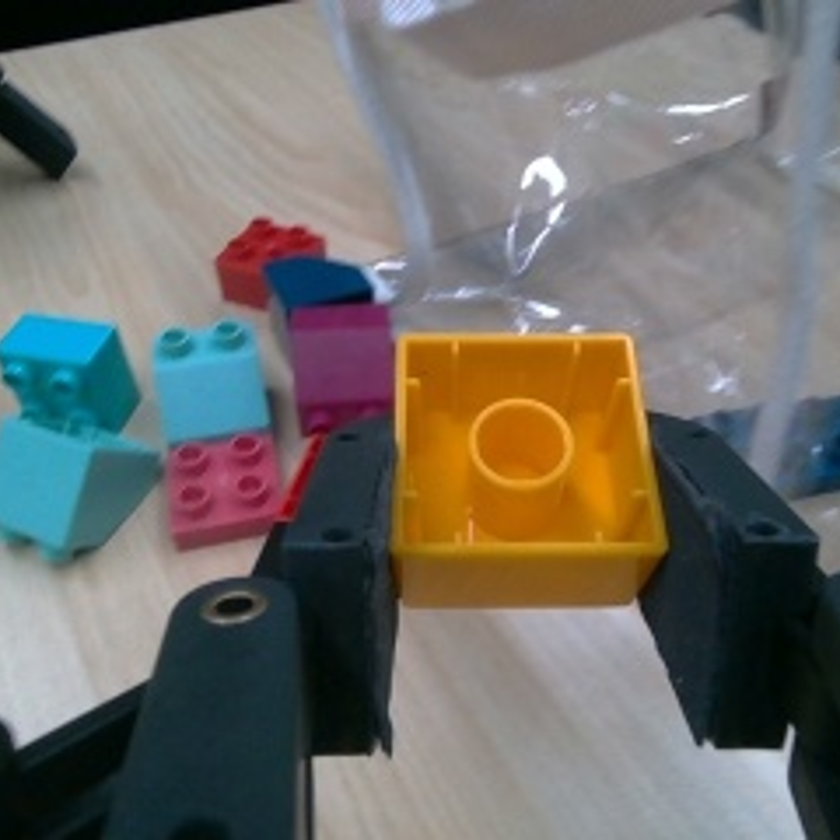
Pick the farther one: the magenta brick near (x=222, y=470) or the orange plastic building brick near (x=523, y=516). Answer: The magenta brick.
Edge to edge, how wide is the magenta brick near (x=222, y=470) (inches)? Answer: 1.2 in.
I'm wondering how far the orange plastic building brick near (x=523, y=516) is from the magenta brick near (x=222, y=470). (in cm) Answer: 14.8 cm.
